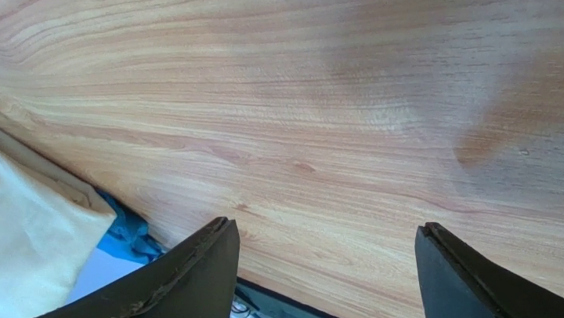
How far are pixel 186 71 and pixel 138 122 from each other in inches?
3.66

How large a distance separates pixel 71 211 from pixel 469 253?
0.482m

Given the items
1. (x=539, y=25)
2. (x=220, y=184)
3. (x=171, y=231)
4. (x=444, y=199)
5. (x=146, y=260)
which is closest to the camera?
(x=539, y=25)

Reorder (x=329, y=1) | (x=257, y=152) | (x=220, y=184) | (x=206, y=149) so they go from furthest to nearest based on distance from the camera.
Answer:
(x=220, y=184) → (x=206, y=149) → (x=257, y=152) → (x=329, y=1)

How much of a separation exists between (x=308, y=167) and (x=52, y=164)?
0.424 m

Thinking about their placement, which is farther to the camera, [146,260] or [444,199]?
[146,260]

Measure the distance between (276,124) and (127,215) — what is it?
16.15 inches

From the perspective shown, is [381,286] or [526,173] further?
[381,286]

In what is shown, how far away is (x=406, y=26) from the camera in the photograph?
10.2 cm

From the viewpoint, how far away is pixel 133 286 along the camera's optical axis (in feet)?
0.314

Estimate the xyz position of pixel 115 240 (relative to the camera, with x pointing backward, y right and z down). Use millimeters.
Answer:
(-583, -185, 91)

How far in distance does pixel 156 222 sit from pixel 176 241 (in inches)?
2.00

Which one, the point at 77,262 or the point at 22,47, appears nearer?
the point at 22,47

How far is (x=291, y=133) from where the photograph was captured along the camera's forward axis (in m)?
0.176

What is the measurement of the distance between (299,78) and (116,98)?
0.136 m

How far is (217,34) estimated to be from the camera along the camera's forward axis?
5.77 inches

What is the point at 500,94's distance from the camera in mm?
104

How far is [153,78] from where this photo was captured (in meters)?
0.201

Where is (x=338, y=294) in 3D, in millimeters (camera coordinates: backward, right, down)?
(-375, 42, 102)

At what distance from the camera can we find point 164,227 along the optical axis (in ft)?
1.769

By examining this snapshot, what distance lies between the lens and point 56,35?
21.8 cm

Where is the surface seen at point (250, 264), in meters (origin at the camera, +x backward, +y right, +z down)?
(-0.460, -0.028, 0.095)

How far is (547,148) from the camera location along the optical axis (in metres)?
0.110
